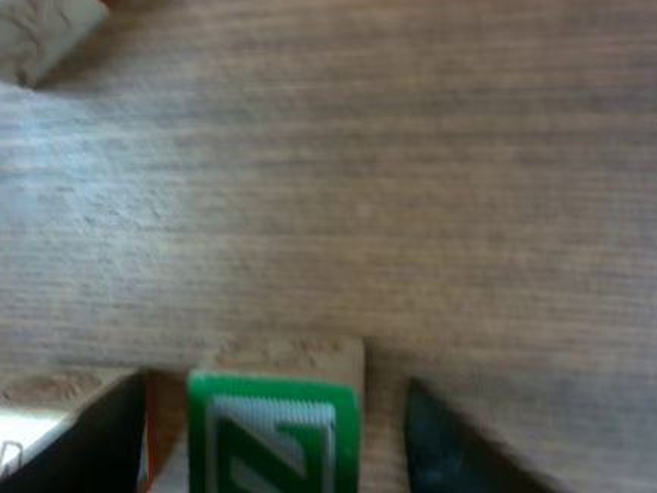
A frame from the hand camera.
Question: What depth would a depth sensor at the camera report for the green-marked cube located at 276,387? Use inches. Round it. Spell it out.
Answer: Three inches

